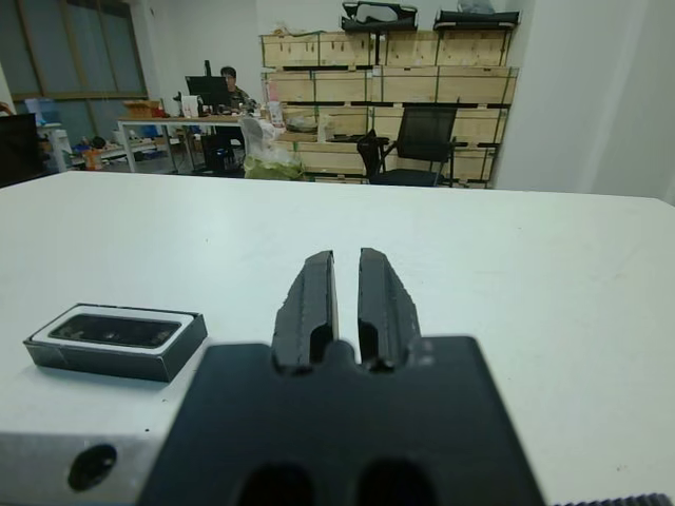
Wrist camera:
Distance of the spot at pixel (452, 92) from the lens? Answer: 2477 millimetres
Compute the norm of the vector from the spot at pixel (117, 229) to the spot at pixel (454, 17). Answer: 2822 millimetres
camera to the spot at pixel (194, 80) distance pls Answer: 3451 millimetres
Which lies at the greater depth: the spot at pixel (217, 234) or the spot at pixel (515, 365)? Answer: the spot at pixel (217, 234)
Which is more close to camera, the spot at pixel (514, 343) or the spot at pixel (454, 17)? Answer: the spot at pixel (514, 343)
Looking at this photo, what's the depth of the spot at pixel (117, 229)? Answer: 447 millimetres
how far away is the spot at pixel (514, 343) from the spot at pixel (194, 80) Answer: 4284 millimetres
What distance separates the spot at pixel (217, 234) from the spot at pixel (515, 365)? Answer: 380 millimetres
